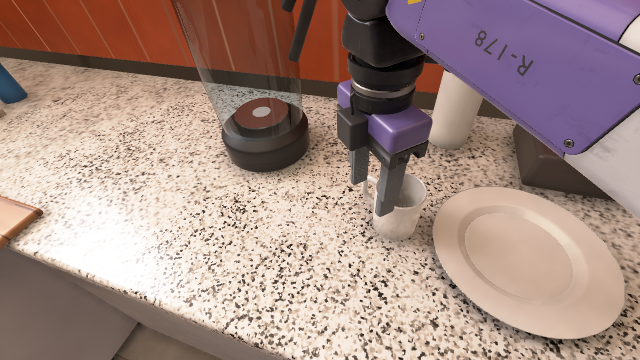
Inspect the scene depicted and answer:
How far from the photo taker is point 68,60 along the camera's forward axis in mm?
2197

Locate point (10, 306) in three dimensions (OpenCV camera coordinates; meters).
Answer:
(-0.892, 0.365, 0.814)

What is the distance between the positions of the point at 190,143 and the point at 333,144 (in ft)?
1.19

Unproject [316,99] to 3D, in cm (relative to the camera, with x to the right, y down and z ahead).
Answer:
(-1.0, -23.4, 82.3)

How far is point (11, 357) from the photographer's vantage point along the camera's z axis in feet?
2.76

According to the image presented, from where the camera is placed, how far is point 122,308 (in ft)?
3.33

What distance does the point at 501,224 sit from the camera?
49.1 cm

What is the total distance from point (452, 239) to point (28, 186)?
2.971ft

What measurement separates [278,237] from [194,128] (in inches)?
17.26

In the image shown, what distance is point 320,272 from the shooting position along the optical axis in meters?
0.46

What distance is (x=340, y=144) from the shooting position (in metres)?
0.68

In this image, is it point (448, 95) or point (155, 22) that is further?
point (155, 22)

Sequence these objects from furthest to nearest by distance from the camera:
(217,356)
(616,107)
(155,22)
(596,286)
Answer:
(217,356) → (155,22) → (596,286) → (616,107)

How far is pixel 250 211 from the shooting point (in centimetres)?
55.3

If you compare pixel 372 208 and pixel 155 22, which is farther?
pixel 155 22

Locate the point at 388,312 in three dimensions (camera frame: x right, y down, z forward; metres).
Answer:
(0.099, 0.192, 0.409)

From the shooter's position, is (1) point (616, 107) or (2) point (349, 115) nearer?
(1) point (616, 107)

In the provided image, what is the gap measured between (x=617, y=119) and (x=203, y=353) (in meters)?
1.45

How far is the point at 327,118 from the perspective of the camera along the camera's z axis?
0.75 metres

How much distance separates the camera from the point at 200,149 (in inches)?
27.45

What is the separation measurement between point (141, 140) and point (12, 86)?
0.58 metres

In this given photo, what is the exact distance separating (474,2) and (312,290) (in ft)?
1.33

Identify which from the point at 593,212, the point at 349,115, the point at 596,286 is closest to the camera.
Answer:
the point at 349,115
